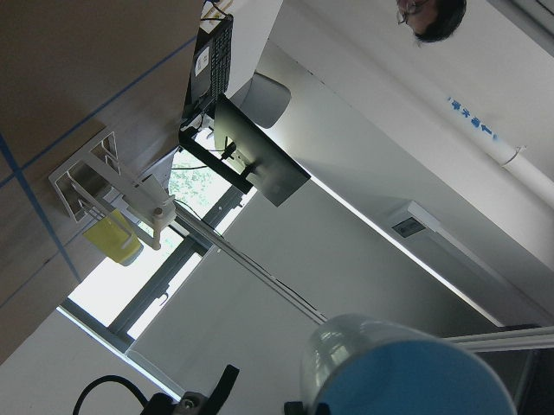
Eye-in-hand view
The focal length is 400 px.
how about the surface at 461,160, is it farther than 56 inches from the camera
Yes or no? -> Yes
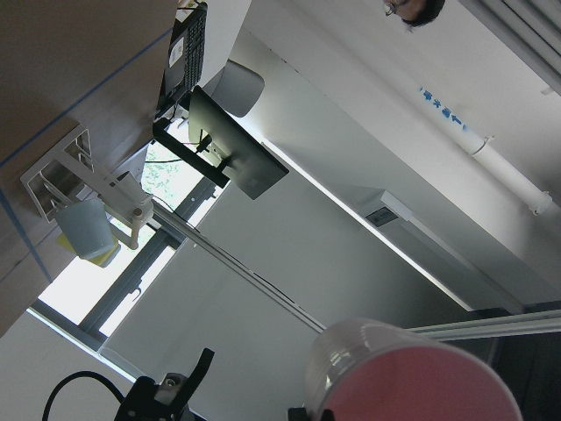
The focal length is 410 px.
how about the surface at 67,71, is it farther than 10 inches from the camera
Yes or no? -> Yes
